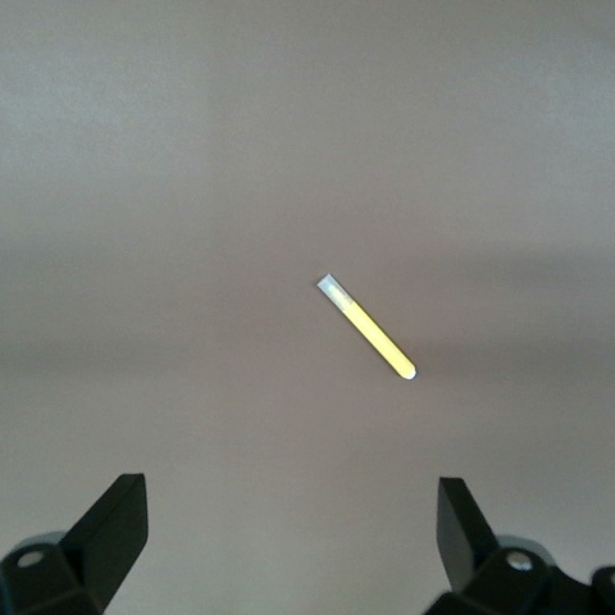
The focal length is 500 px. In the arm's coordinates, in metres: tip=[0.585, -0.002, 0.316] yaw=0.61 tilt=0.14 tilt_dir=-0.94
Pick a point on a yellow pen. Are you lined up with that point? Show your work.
Yellow pen: at (328, 285)
Where the gripper would land: (313, 288)
Gap right in the image ≈ 0.014 m
Gap up in the image ≈ 0.004 m
Image right, in the arm's axes = (cos(yaw), sin(yaw)) = (cos(0.61), sin(0.61)) = (0.820, 0.573)
Image up, in the arm's axes = (-sin(yaw), cos(yaw)) = (-0.573, 0.820)
Move = gap right × image right + gap up × image up = 0.014 × (0.820, 0.573) + 0.004 × (-0.573, 0.820) = (0.009, 0.011) m
Goal = tip + move = (0.585, -0.002) + (0.009, 0.011) = (0.594, 0.009) m
Distance to move = √(0.009² + 0.011²) = 0.014 m
Lined up (within 0.02 m)? 0.014 < 0.02, so yes
